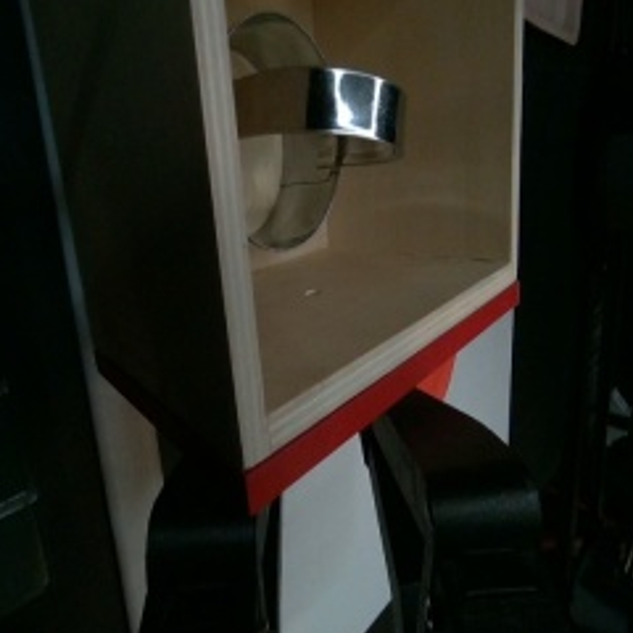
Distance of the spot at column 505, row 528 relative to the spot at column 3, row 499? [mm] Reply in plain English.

The real-world distance between the spot at column 3, row 499 and the spot at column 505, row 528 is approximately 131 mm.

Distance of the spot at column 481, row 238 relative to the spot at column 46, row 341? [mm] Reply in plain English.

The real-world distance between the spot at column 46, row 341 and the spot at column 481, row 238 is approximately 136 mm.

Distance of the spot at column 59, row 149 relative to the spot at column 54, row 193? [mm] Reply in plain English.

The real-world distance between the spot at column 54, row 193 and the spot at column 59, row 149 is approximately 11 mm.

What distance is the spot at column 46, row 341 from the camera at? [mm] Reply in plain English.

The spot at column 46, row 341 sits 120 mm from the camera.

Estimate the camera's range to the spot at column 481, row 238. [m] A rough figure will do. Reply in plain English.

The spot at column 481, row 238 is at a depth of 0.13 m.

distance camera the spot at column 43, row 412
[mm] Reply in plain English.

The distance between the lens and the spot at column 43, row 412 is 121 mm.

